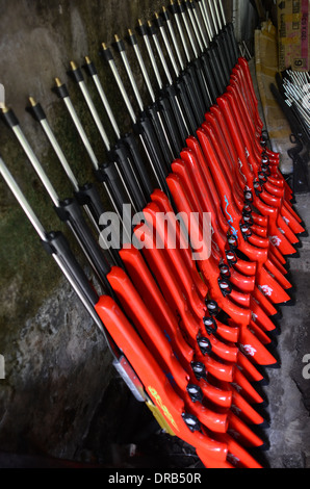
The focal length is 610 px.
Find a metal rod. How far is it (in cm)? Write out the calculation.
Location: (79, 127)
Edges: (56, 78), (98, 169)
Apparent span = sqrt((98 - 56)**2 + (169 - 78)**2) = 100 px
True span ~ 32.0 cm
Distance = focal length * true span / apparent span = 610 * 32.0 / 100 = 195.2 cm
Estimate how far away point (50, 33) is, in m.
1.94
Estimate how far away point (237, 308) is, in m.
2.52
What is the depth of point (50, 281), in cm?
204.5
